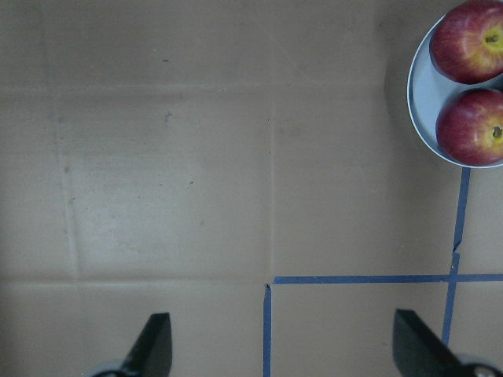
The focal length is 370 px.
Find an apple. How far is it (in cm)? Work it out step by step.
Pixel: (470, 118)
Endpoints: (469, 90), (469, 165)
Apparent size = 165 - 90 = 75 px
Real size ≈ 7.6 cm
Depth = focal length × real size / apparent size = 370 × 7.6 / 75 = 37.5 cm
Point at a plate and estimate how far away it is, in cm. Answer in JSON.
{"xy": [428, 88], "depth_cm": 40.6}
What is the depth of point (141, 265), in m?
0.462
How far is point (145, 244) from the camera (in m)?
0.455
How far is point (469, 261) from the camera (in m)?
0.459
